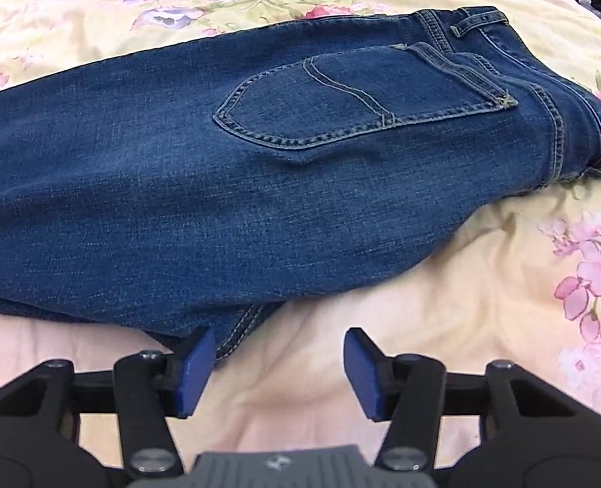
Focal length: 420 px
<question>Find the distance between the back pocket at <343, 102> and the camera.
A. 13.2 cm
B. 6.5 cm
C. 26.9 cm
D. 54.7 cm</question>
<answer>C</answer>
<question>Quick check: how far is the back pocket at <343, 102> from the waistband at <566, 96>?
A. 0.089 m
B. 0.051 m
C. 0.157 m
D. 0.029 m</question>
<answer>C</answer>
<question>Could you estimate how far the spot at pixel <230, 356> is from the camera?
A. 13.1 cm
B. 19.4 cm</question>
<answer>B</answer>
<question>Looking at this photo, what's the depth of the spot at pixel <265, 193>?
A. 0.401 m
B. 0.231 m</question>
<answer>B</answer>
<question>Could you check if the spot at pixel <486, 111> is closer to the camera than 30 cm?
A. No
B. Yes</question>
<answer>B</answer>
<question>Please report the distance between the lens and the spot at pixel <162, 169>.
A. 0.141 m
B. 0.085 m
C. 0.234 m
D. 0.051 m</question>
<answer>C</answer>
